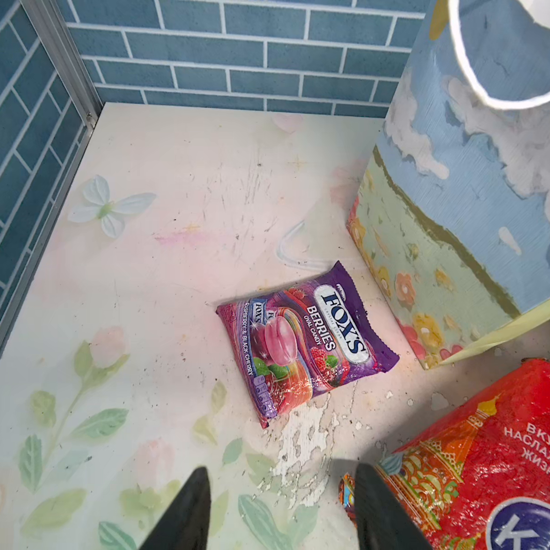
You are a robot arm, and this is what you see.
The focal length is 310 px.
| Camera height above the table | 34.6 centimeters |
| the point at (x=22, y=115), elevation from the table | 4.8 centimeters |
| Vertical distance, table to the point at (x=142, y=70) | 3.5 centimeters |
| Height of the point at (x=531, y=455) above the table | 8.8 centimeters |
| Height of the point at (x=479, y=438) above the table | 7.5 centimeters |
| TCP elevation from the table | 23.8 centimeters |
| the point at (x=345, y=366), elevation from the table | 3.0 centimeters |
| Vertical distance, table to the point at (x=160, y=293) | 0.0 centimeters |
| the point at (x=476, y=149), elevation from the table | 20.7 centimeters |
